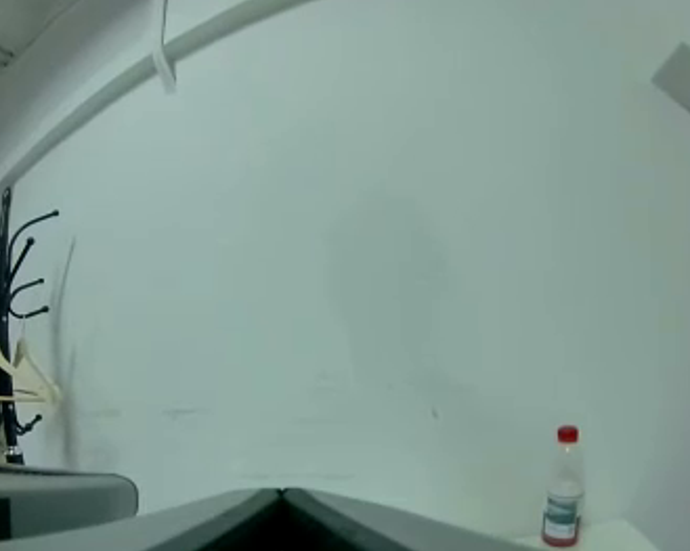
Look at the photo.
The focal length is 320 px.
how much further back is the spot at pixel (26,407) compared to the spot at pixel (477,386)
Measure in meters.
Around 0.229 m deeper.
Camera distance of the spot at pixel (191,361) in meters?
0.669 m, roughly.
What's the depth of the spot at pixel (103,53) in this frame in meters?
Around 0.982 m.
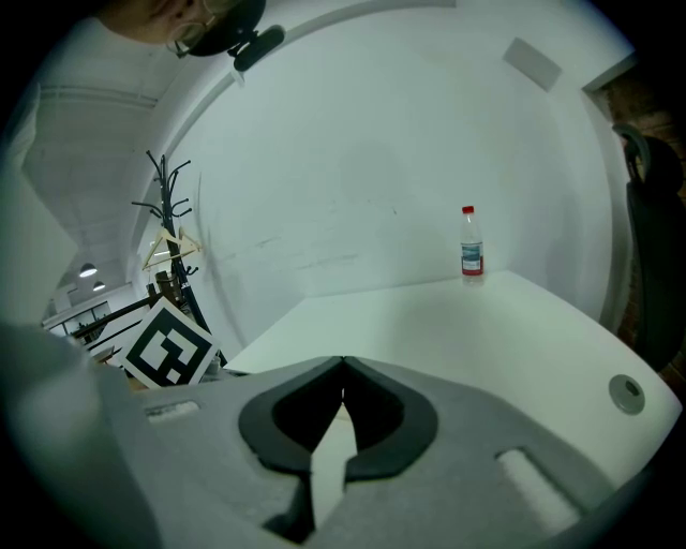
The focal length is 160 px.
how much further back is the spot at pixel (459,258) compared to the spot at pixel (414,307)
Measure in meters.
Around 0.070 m deeper.
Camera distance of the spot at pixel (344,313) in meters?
0.481 m, roughly.
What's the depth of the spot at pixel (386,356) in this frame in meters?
Around 0.274 m.
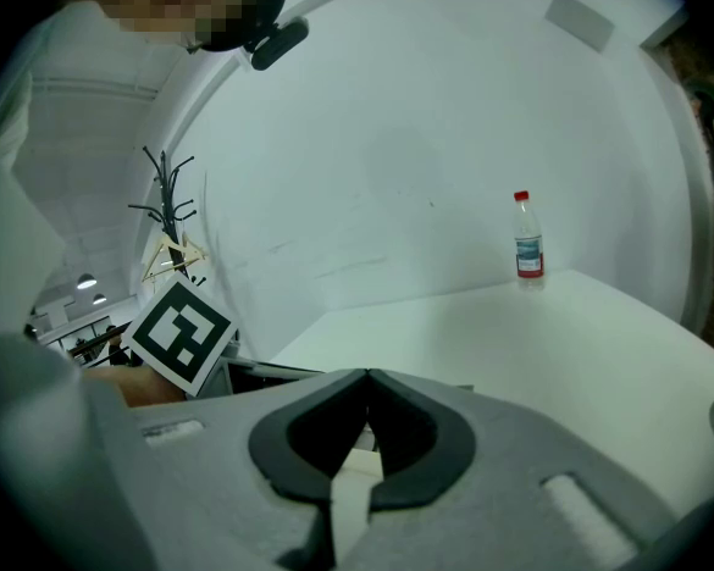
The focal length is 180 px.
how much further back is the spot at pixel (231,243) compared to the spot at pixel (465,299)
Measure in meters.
Around 0.398 m deeper.
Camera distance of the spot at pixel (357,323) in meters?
0.511 m, roughly.
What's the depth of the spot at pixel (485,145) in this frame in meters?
Around 0.342 m.
